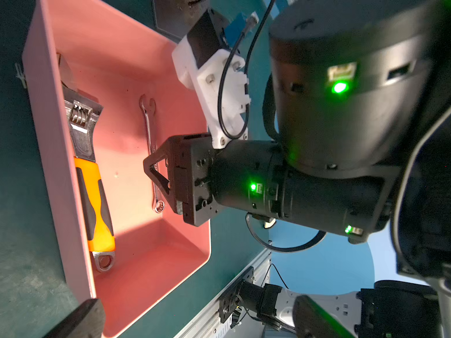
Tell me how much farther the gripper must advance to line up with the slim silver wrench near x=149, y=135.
19.5 cm
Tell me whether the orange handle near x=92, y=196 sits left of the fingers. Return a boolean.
True
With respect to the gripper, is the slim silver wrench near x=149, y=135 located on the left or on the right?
Left
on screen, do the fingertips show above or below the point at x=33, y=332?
Above
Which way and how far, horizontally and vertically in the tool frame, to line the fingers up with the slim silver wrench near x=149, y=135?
Left: 6.8 cm, up: 2.1 cm
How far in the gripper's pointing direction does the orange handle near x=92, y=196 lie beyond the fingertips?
10.7 cm
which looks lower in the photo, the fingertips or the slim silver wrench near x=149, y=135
The fingertips
